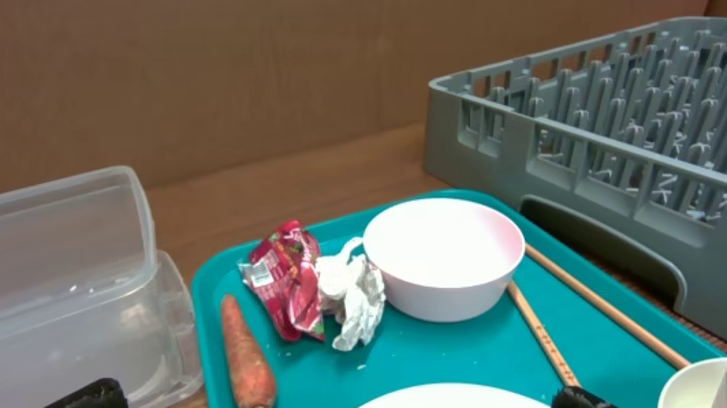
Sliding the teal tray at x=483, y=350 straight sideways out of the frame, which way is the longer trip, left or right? Left
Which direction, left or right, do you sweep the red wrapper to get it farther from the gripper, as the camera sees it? Left
